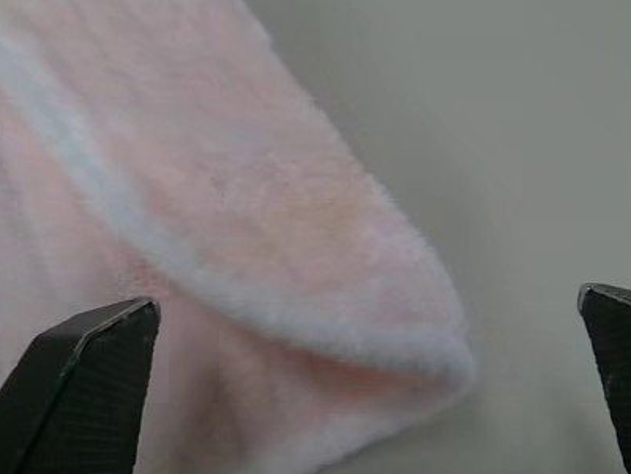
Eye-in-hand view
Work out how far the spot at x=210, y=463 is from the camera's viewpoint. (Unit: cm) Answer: 11.0 cm
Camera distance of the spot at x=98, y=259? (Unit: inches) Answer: 4.7 in
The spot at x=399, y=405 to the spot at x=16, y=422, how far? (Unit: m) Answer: 0.076 m
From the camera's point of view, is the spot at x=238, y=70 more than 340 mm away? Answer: no
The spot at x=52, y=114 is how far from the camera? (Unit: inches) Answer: 4.9 in
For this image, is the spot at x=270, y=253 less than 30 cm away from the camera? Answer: yes
